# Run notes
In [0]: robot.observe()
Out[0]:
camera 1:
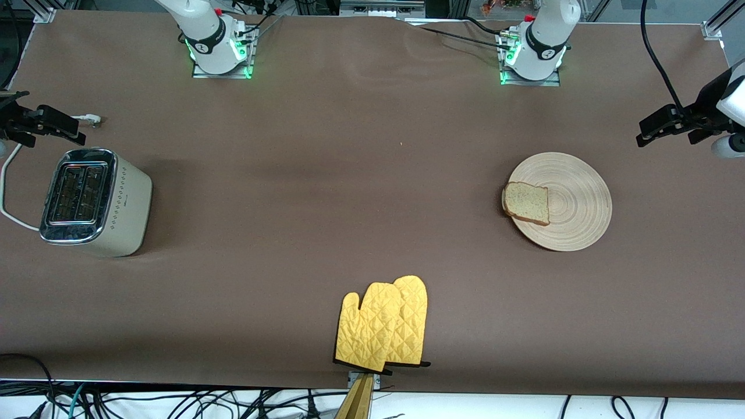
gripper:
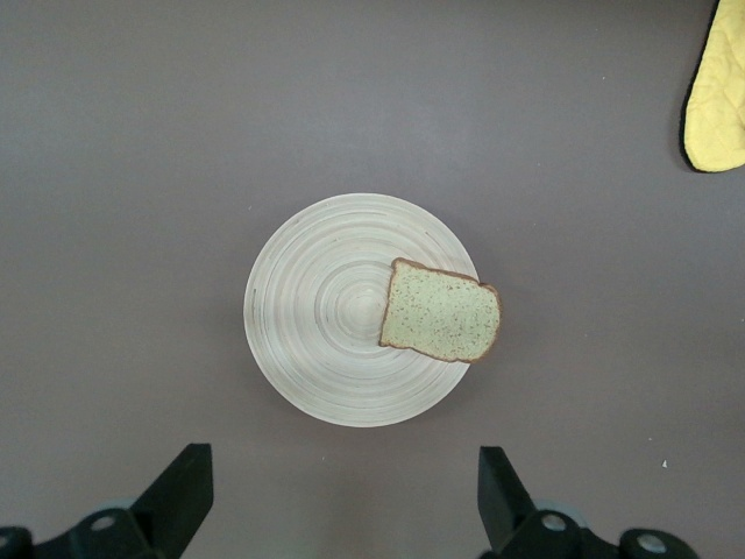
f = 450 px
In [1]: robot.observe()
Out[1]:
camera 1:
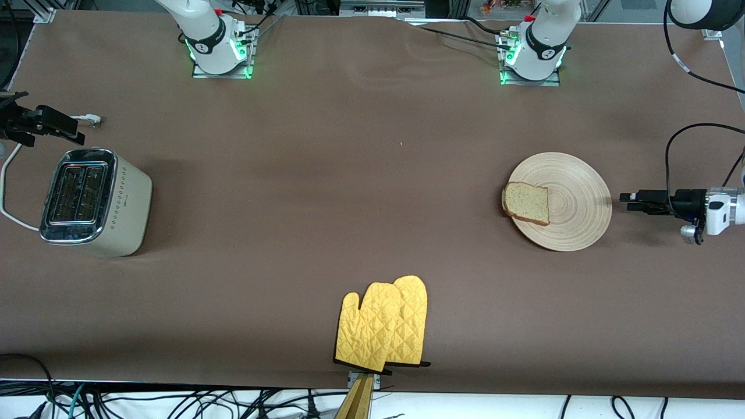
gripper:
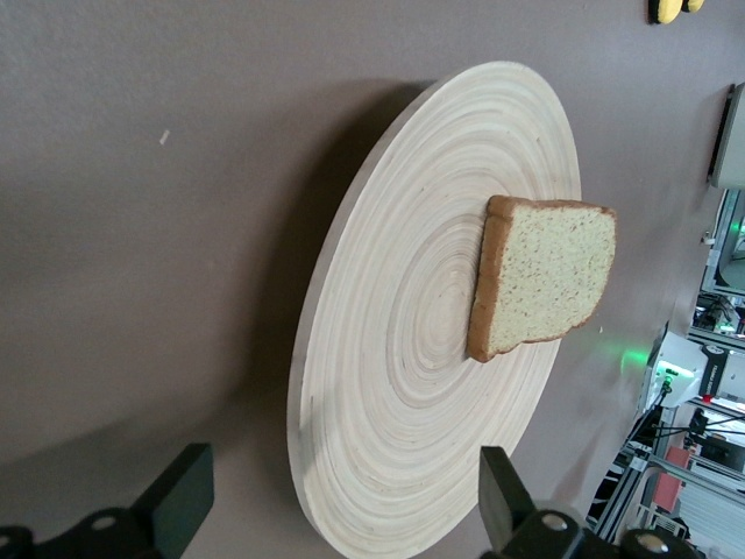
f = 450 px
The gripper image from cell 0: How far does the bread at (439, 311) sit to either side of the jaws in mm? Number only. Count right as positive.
+87

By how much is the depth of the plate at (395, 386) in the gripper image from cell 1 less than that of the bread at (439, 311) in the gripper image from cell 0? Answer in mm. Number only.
289

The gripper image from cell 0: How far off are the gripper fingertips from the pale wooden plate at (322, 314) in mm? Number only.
431

